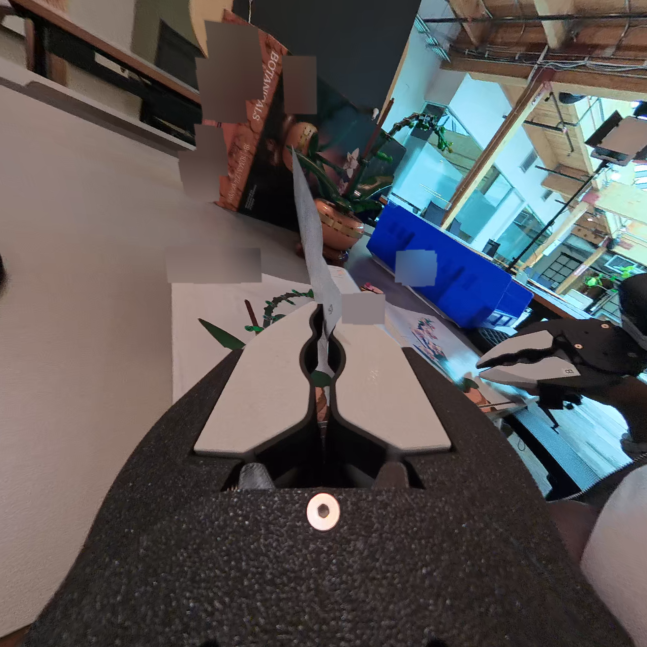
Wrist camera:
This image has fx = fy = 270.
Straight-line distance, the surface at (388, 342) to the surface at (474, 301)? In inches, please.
roughly 15.6 in
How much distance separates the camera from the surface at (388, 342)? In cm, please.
roughly 9.8 cm
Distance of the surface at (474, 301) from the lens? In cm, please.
roughly 42.8 cm
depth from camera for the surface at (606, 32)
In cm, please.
roughly 314.8 cm
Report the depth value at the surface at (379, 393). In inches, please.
roughly 3.1 in
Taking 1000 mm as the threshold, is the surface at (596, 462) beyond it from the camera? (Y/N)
Y
